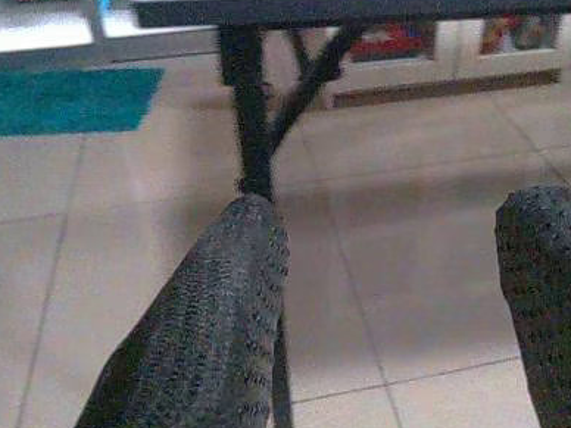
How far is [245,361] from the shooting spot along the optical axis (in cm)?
6.9

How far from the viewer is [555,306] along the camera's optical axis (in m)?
0.08

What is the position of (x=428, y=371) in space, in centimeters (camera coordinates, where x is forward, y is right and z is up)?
(98.1, 23.5, -25.7)

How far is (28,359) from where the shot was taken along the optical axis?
3.451ft

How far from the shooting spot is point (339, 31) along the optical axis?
570mm

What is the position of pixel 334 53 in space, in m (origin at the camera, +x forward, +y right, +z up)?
(0.579, 0.048, 0.157)

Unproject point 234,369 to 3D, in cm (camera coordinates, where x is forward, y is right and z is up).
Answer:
(6.5, -0.5, -1.6)

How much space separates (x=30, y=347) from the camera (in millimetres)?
1069

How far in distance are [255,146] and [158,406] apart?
0.45 meters

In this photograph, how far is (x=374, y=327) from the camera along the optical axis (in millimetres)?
1052

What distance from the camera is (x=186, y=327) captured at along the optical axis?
0.07m

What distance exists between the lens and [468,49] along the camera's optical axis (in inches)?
59.81

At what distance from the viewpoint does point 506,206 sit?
0.347 feet
